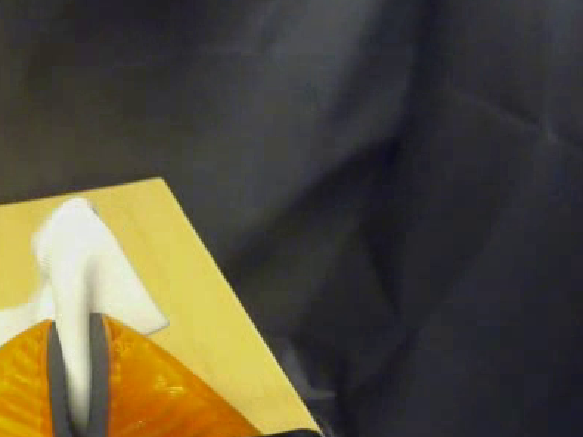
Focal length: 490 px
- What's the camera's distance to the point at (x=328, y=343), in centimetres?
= 103.3
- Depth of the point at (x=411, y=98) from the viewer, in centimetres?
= 74.0
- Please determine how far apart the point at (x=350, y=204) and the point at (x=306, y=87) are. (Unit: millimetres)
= 278
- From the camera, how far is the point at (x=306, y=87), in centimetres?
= 68.4
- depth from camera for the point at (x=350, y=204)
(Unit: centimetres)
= 87.4
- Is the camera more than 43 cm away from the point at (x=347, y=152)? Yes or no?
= yes
